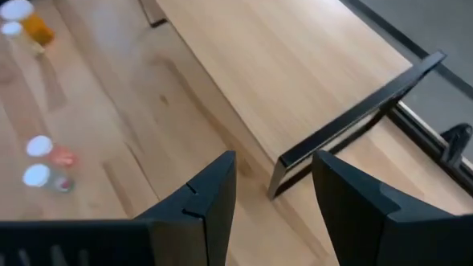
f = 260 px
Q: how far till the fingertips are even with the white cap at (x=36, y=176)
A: 0.170 metres.
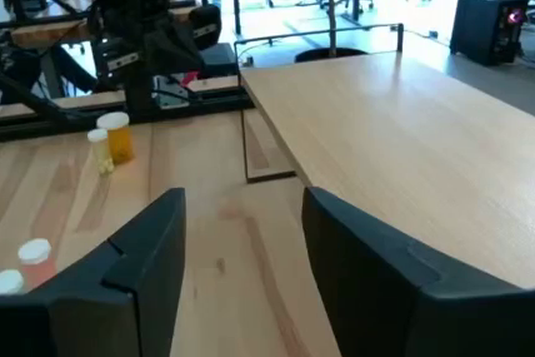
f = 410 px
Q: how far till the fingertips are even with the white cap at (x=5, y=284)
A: 0.163 metres.
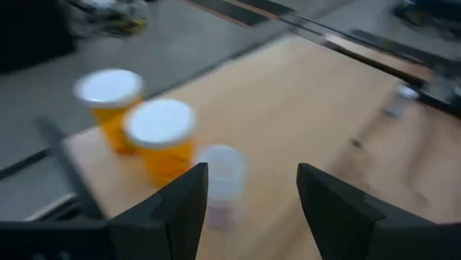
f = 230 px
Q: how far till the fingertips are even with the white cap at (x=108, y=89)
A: 0.082 metres.
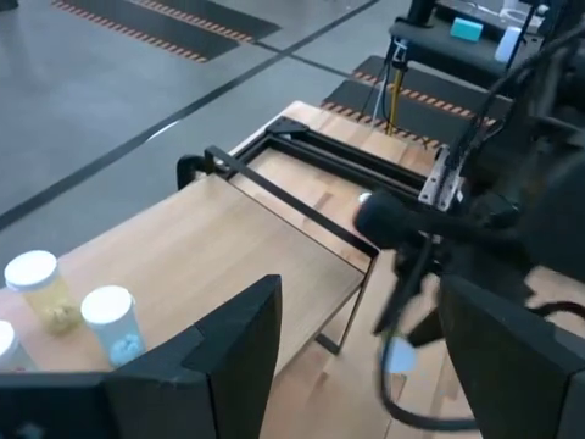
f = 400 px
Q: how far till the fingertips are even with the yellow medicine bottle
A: 0.158 metres.
